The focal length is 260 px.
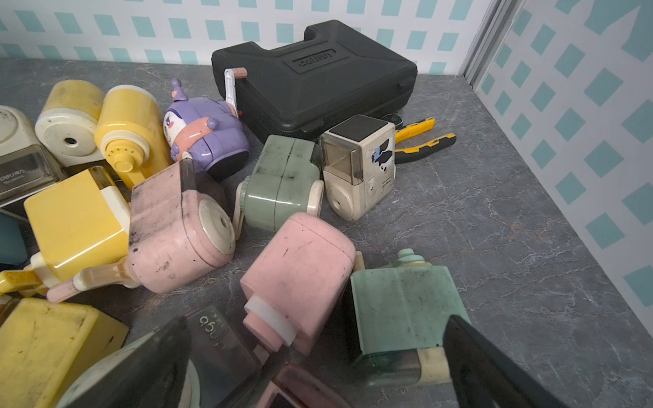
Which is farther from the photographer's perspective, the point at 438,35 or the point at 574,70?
the point at 438,35

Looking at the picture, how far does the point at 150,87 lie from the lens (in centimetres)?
39.3

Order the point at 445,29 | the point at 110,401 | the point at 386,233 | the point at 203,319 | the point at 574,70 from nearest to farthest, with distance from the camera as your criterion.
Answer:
the point at 110,401, the point at 203,319, the point at 386,233, the point at 574,70, the point at 445,29

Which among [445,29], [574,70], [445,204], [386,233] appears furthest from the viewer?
[445,29]

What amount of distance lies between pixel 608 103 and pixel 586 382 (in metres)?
0.285

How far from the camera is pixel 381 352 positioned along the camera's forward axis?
163 mm

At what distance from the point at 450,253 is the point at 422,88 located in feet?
1.010

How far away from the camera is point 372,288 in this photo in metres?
0.184

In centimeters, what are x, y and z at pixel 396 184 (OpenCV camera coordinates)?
(8.5, -2.3, 31.7)

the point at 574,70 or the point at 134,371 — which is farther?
the point at 574,70

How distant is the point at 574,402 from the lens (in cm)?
20.6

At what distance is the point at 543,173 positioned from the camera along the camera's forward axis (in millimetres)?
392

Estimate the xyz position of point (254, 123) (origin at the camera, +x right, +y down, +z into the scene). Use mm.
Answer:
(-89, -93, 312)

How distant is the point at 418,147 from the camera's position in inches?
13.14

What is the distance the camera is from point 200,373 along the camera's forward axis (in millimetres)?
143

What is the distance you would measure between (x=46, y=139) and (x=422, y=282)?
1.101 feet

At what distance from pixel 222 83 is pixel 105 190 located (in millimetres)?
200

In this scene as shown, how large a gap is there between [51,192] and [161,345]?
0.739ft

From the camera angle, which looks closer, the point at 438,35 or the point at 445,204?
the point at 445,204

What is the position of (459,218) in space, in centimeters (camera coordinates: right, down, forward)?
(14.8, 1.4, 29.7)

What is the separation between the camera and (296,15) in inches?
17.22

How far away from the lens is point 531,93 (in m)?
0.410

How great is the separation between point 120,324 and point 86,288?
0.138 ft
